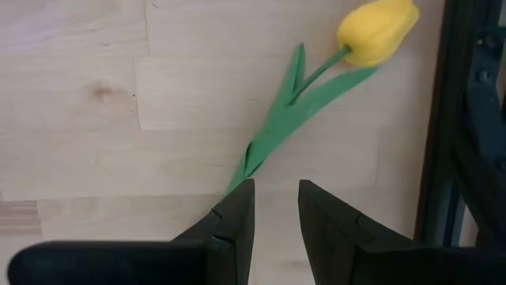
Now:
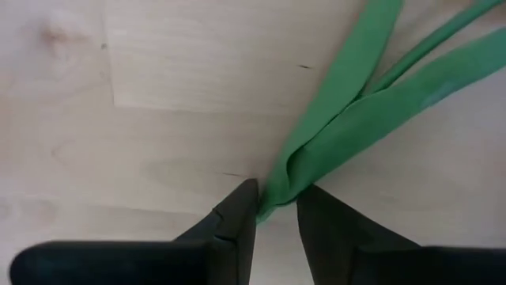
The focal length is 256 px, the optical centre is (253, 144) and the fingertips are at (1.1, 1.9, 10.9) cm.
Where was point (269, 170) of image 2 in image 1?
[238, 160]
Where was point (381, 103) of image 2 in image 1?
[286, 115]
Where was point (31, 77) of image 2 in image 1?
[85, 116]
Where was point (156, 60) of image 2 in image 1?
[166, 101]
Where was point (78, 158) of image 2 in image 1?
[114, 164]
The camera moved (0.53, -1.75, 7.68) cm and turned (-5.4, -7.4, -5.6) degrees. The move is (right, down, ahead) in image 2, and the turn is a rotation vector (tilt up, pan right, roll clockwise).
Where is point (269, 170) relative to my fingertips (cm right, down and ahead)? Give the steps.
Match in image 1: (238, 160)
Lens distortion: small
Corrected for the turn = (238, 160) rotated by (5.4, 7.4, 5.6) degrees = (271, 136)
Parallax in y = 136 - 170 = -34 px
Pixels from centre = 136 - 144 = -8 px
Depth = (focal length * move down - pixels from centre * move ahead) / parallax = (256 * (-1.75) - (-8) * 7.68) / (-34) = (-448 - (-61.44)) / (-34) = -386.56 / (-34) = 11.4 cm
Right of the camera = (x - centre x) * depth / focal length = (269 - 253) * 11.4 / 256 = 0.7 cm
Down from the camera = (y - centre y) * depth / focal length = (170 - 144) * 11.4 / 256 = 1.2 cm
Offset = (right, down, depth) - fingertips = (0.7, 1.2, 11.4) - (1.1, 1.9, 10.9) = (-0.4, -0.7, 0.5) cm
Between the fingers? maybe
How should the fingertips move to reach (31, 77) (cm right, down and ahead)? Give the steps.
Match in image 1: (85, 116)
Lens distortion: small
Corrected for the turn = (85, 116) rotated by (5.4, 7.4, 5.6) degrees = (131, 80)
Parallax in x = 131 - 31 = 100 px
Pixels from centre = 131 - 253 = -122 px
Depth = (focal length * move right - pixels from centre * move ahead) / parallax = (256 * 0.53 - (-122) * 7.68) / 100 = (135.68 - (-936.96)) / 100 = 1072.64 / 100 = 10.7 cm
Right of the camera = (x - centre x) * depth / focal length = (31 - 253) * 10.7 / 256 = -9.3 cm
Down from the camera = (y - centre y) * depth / focal length = (77 - 144) * 10.7 / 256 = -2.8 cm
Offset = (right, down, depth) - fingertips = (-9.3, -2.8, 10.7) - (1.1, 1.9, 10.9) = (-10.4, -4.7, -0.2) cm
Between the fingers? no
